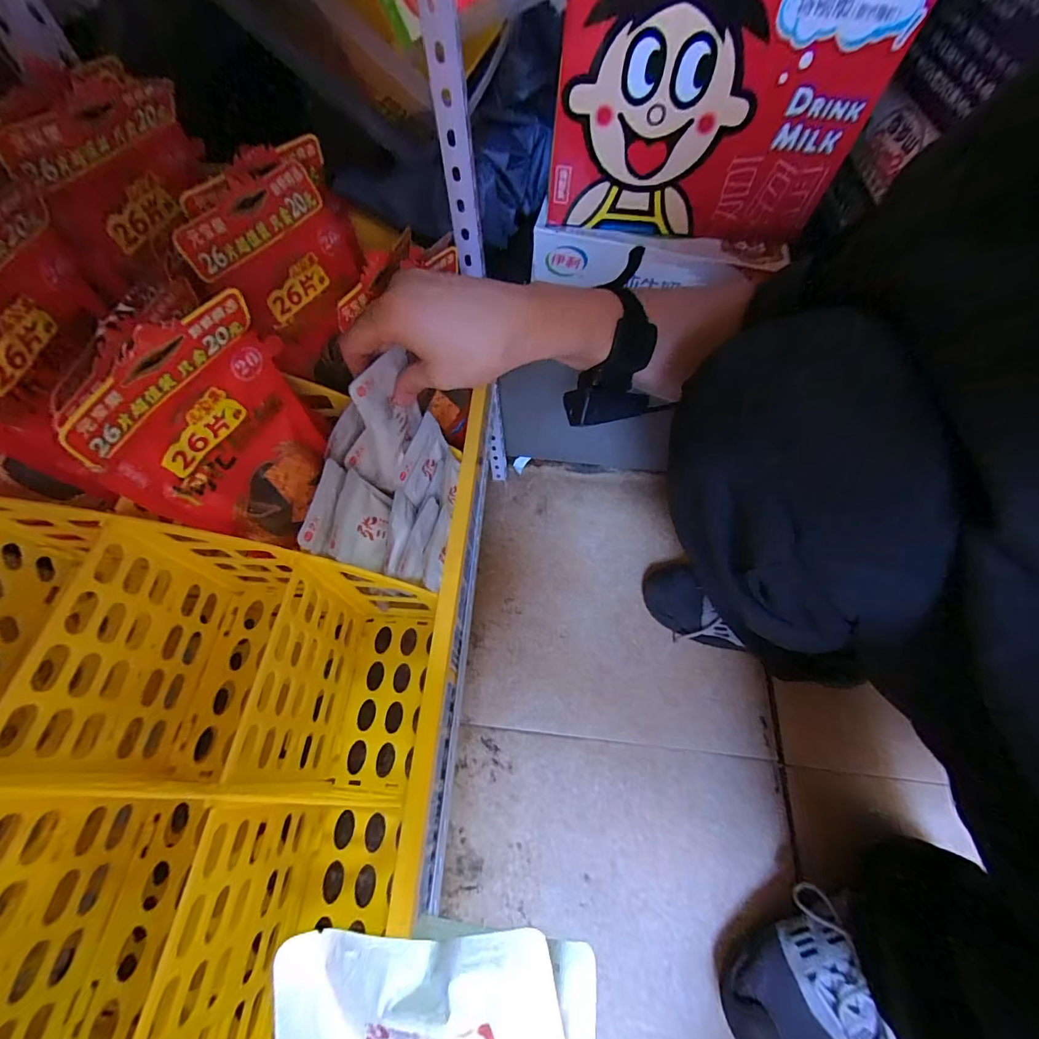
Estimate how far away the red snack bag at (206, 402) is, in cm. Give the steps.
Endpoints: (54, 427), (327, 428)
Actual span ~ 18.1 cm
Span in pixels = sqrt((327 - 54)**2 + (428 - 427)**2) = 273 px
Focal length ~ 450 px
Depth = focal length * actual span / span in pixels = 450 * 18.1 / 273 = 29.8 cm
